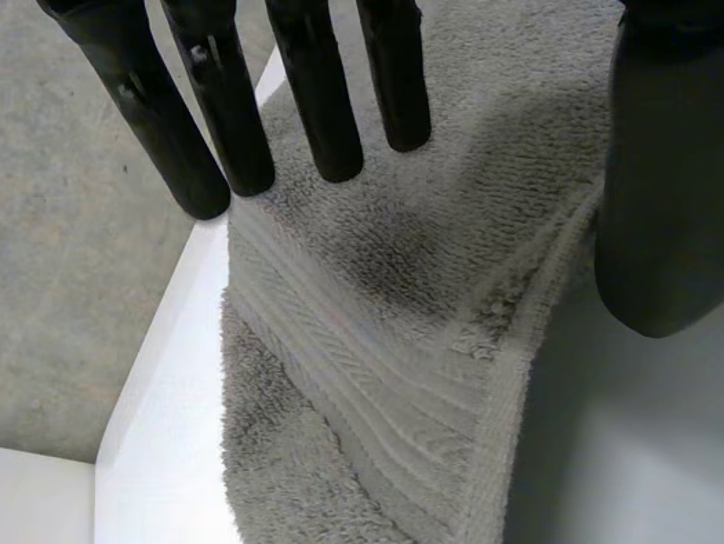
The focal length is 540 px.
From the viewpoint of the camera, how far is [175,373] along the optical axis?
48.2cm

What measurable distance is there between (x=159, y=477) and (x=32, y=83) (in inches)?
18.06

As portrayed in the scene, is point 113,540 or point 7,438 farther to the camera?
point 7,438

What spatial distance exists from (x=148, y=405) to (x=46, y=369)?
0.213m

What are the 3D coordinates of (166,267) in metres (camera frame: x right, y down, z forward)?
(-0.249, -0.006, 0.698)

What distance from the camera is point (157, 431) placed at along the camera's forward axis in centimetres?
46.9

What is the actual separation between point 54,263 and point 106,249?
0.190ft

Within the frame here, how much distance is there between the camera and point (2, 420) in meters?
0.652

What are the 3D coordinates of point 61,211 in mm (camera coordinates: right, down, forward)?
(-349, -70, 639)

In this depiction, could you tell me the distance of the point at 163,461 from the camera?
0.422 metres

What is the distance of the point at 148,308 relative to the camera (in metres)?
0.698

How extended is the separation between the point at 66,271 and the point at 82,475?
0.242 metres

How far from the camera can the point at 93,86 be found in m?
0.628

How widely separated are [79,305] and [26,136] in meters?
0.202

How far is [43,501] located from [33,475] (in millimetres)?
54

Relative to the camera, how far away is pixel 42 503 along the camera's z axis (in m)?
0.573

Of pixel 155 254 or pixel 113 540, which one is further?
pixel 155 254

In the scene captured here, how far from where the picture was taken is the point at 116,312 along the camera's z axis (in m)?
0.684

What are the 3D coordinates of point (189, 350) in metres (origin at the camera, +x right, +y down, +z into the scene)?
(-0.148, 0.067, 0.471)

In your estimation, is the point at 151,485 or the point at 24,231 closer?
the point at 151,485

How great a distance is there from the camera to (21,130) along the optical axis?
0.608 m
